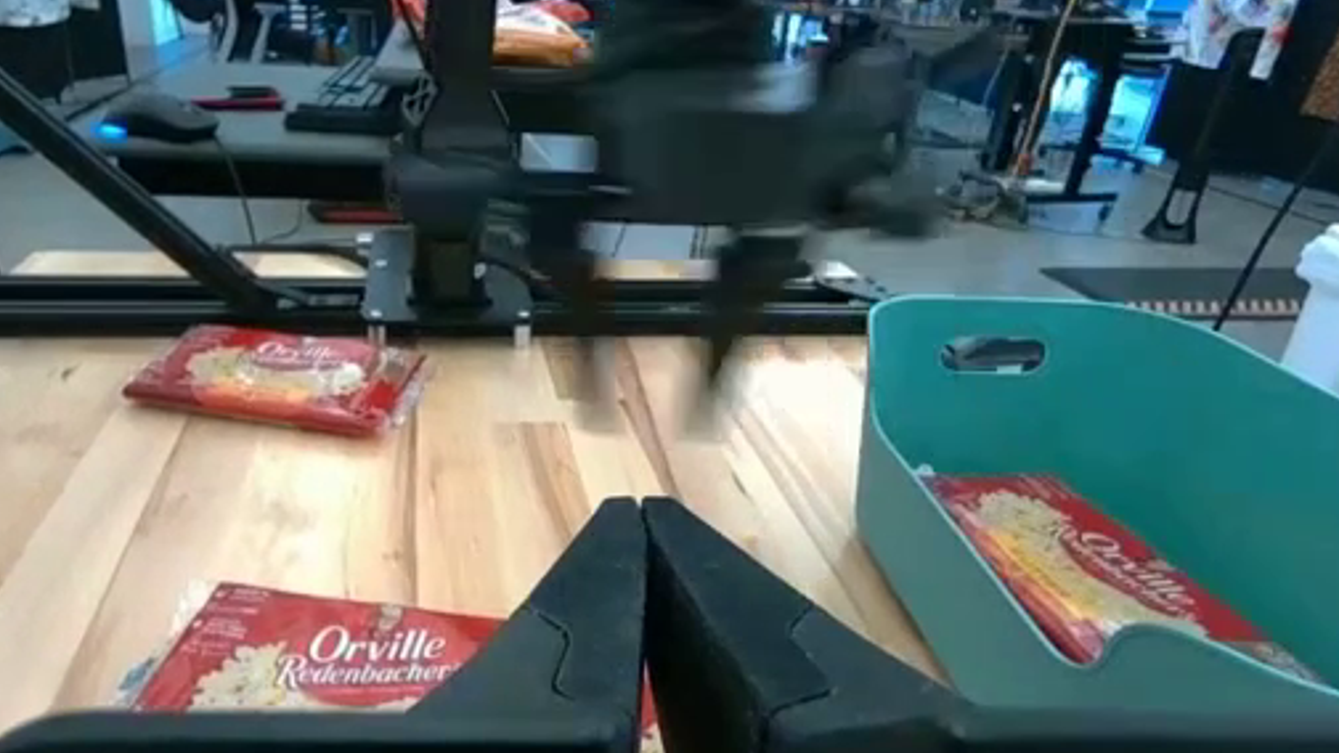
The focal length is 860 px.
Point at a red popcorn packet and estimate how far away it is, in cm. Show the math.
Pixel: (322, 385)
Edges: (160, 358), (414, 396)
Span in the image = √((414 − 160)² + (396 − 358)²) = 257 px
Physical span ≈ 16.6 cm
Distance from the camera = focal length × physical span ÷ span in the image = 860 × 16.6 ÷ 257 = 55.5 cm
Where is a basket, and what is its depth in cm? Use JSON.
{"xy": [1258, 478], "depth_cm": 39.4}
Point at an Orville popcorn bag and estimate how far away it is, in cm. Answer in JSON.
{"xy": [274, 650], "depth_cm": 34.4}
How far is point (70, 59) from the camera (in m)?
3.59
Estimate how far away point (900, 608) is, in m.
0.41
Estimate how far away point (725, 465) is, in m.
0.52
